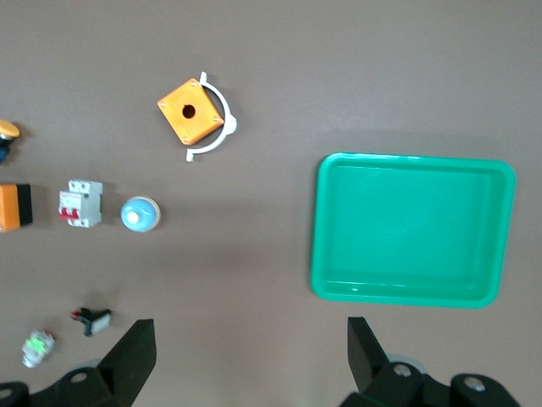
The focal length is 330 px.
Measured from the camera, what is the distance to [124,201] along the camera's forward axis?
0.597 m

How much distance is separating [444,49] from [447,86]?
0.199 feet

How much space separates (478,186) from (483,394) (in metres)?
0.572

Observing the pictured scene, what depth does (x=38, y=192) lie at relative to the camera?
0.599 m

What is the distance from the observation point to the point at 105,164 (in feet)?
1.930

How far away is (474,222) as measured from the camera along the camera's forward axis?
0.580 m

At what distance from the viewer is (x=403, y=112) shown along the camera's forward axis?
558 mm

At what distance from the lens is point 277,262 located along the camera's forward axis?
1.985 feet

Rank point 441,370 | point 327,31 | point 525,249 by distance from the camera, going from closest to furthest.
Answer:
point 327,31
point 525,249
point 441,370

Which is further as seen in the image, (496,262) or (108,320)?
(108,320)

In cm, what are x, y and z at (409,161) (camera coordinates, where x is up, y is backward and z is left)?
(7.2, -54.4, -22.7)

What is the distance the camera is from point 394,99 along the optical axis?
55.5 centimetres

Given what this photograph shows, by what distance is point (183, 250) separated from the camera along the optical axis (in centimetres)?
60.7

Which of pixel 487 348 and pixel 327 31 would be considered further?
pixel 487 348

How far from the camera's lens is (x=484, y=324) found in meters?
0.609

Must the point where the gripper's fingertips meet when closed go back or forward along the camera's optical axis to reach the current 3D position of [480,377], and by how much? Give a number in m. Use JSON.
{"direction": "back", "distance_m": 0.067}

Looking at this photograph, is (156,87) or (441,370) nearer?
(156,87)

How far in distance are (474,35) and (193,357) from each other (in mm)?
764

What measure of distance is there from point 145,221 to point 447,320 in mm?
583

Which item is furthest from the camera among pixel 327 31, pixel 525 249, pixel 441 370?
pixel 441 370

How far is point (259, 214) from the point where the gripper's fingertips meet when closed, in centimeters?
43.1

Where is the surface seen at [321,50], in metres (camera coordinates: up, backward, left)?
(0.259, -0.547, -0.081)

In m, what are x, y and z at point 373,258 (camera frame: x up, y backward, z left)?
(-0.097, -0.596, -0.182)

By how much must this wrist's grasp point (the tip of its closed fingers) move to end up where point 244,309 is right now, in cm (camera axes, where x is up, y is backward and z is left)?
(-13.9, -45.7, 4.4)

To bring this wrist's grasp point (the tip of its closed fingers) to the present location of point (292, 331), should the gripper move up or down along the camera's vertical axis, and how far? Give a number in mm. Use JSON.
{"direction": "down", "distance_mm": 181}

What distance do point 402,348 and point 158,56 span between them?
0.693 metres

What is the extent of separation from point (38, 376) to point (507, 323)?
36.28 inches
